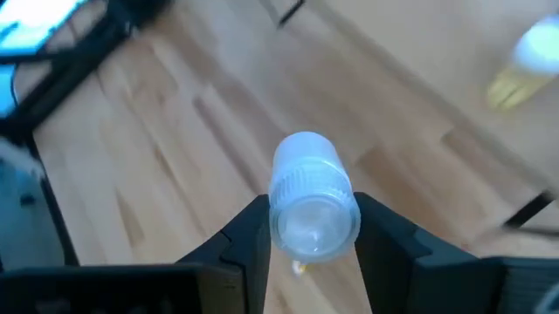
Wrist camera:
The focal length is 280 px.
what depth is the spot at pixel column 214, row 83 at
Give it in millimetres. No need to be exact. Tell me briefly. The depth is 454 millimeters.
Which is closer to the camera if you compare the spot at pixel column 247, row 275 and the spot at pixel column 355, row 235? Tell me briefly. The spot at pixel column 247, row 275 is in front.
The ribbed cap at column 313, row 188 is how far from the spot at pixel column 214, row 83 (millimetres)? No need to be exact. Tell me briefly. Close to 408 millimeters.
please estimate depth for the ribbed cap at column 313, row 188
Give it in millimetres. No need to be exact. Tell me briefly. I'd estimate 87 millimeters.
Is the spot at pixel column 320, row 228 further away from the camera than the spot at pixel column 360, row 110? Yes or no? No
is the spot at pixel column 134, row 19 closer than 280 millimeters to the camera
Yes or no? No
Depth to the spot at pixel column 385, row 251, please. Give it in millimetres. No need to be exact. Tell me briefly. Roughly 72 millimeters from the viewpoint.
